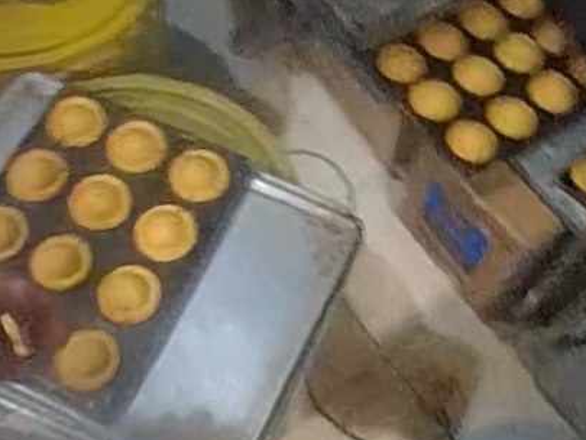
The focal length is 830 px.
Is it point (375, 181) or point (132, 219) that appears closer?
point (132, 219)

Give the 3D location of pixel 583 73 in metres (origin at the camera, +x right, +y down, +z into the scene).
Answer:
(0.451, -0.227, 1.265)

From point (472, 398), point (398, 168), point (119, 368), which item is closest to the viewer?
point (119, 368)

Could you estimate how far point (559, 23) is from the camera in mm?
1272

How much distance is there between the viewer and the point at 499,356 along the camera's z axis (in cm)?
145.3

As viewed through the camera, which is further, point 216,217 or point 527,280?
point 527,280

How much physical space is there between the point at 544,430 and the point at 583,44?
25.29 inches

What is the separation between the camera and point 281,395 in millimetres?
879

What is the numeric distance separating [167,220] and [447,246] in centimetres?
63.1

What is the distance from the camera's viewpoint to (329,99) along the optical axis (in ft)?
5.75

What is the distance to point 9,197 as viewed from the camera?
94.0 cm

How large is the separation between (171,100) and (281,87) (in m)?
0.68

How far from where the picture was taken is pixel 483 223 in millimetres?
1346

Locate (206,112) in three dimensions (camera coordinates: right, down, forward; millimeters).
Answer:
(-120, -149, 1139)

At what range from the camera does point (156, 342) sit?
886mm

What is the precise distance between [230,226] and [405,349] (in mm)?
642

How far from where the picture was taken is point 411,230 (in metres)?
1.44

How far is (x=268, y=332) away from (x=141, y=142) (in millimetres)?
271

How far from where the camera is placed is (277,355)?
0.87m

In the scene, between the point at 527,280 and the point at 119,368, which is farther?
the point at 527,280

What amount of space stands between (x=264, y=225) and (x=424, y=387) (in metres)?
0.66

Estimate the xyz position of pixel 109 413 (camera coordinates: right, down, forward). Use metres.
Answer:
(-0.191, 0.200, 0.868)

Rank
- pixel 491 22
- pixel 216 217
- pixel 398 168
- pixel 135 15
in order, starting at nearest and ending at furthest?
pixel 216 217 < pixel 135 15 < pixel 491 22 < pixel 398 168
